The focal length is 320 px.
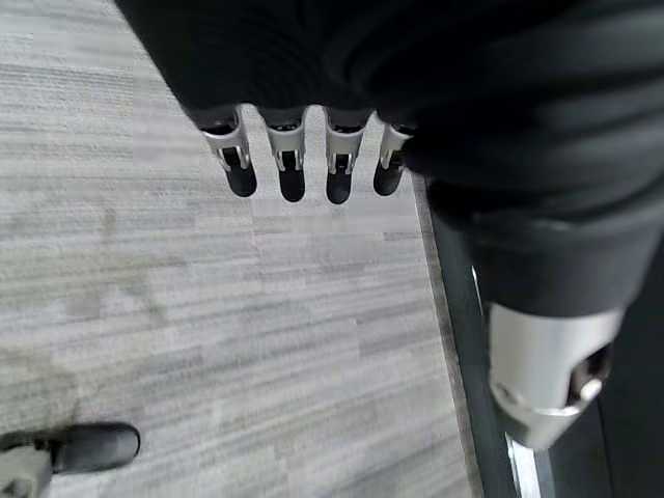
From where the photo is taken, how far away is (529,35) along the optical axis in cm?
4.1

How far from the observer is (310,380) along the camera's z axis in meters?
0.661

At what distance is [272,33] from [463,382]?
2.929 ft

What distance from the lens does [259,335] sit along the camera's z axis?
24.84 inches

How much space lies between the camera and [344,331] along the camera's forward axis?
27.88 inches

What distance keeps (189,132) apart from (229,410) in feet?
1.725

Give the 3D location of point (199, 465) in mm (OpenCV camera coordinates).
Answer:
(-239, 340, 560)

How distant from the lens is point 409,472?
734mm

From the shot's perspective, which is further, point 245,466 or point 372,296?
point 372,296

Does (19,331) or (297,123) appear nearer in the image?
(297,123)

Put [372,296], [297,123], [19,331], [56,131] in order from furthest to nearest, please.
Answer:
[372,296] → [56,131] → [19,331] → [297,123]

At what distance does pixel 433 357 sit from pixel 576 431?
370mm

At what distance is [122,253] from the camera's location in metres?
0.554

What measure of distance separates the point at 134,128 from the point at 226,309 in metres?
0.366

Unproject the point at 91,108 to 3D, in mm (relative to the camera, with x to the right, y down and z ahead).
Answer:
(-426, -275, 561)

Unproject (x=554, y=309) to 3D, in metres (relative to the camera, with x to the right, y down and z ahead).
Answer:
(0.032, 0.006, 0.049)

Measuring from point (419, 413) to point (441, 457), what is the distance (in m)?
0.124

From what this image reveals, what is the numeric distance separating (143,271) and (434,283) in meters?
0.643

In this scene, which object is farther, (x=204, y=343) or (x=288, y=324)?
(x=288, y=324)

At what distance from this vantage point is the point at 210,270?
0.608 m

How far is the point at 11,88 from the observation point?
51.6 centimetres

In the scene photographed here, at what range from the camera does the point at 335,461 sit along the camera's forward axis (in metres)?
0.662

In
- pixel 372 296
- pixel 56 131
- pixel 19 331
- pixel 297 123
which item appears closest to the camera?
pixel 297 123
